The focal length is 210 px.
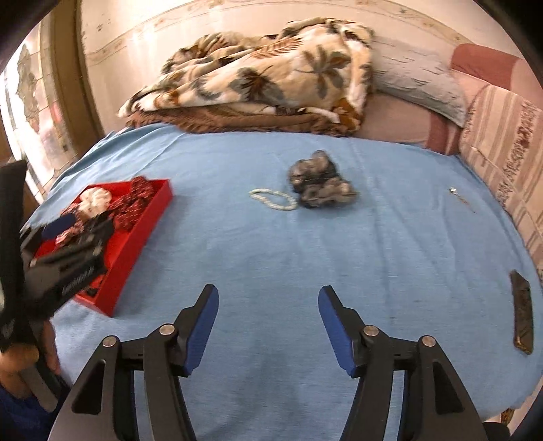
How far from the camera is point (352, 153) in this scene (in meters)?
0.43

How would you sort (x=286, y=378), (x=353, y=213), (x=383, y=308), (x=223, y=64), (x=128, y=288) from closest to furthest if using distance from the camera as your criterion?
(x=286, y=378)
(x=383, y=308)
(x=128, y=288)
(x=353, y=213)
(x=223, y=64)

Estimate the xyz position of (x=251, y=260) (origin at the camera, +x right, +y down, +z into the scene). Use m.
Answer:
(-0.019, 0.031, 0.245)

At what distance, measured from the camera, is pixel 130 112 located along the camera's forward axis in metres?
0.64

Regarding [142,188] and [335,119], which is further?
[335,119]

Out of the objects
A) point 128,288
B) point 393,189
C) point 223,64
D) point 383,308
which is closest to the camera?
point 383,308

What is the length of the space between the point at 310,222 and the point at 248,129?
39.7cm

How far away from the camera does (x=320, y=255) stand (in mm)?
247

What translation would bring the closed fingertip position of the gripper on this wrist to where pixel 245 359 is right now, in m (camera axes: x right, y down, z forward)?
(-0.022, 0.077, 0.035)

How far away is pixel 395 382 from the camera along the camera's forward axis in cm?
13.4

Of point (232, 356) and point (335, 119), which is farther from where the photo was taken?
point (335, 119)

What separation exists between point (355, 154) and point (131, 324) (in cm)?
52.0

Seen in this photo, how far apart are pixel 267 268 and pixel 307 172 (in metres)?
0.16

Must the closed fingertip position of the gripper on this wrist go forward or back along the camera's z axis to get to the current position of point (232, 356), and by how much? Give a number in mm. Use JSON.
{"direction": "forward", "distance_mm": 37}

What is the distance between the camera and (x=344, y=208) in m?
0.30

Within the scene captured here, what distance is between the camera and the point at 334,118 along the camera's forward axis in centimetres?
49.1

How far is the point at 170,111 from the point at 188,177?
1.341 ft

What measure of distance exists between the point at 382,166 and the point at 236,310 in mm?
412

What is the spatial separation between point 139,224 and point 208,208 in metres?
0.11

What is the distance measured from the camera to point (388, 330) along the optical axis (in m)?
0.17

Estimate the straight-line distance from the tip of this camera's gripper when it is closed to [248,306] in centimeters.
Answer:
8.6

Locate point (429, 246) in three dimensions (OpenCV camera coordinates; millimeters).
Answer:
(241, 18, 242)

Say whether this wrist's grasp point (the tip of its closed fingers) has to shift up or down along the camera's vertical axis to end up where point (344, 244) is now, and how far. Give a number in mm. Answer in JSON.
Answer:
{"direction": "up", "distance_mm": 24}

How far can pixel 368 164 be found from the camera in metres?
0.40

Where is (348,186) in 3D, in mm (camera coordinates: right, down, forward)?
(118, -71, 285)

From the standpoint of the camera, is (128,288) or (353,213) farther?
(353,213)

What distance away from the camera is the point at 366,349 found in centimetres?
6.4
